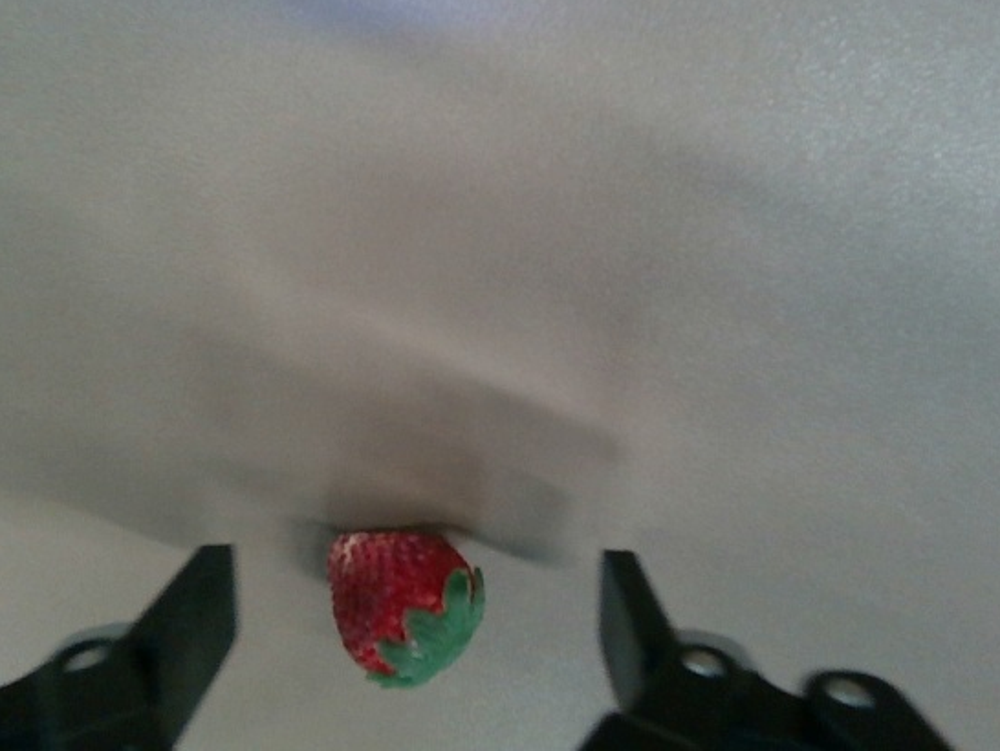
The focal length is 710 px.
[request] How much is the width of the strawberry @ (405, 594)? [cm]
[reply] That'd be about 3.1 centimetres.
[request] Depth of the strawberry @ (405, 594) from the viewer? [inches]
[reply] I'd estimate 5.6 inches.
